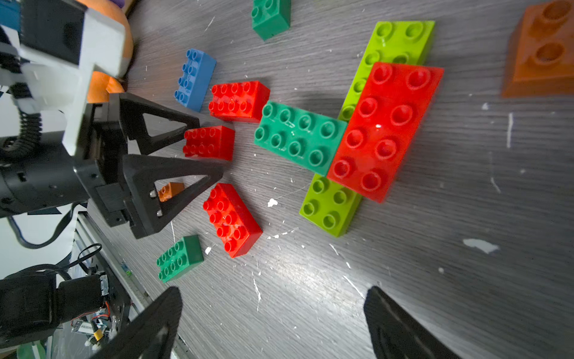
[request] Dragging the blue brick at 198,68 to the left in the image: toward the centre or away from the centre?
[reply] away from the centre
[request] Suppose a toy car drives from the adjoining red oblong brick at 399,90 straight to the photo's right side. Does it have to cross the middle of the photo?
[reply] no
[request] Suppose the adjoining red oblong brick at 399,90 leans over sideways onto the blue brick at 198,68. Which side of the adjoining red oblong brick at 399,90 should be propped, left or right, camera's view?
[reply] left
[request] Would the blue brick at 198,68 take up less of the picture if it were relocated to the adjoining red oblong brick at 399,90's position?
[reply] no
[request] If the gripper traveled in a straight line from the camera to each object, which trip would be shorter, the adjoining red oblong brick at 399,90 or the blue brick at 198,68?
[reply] the adjoining red oblong brick
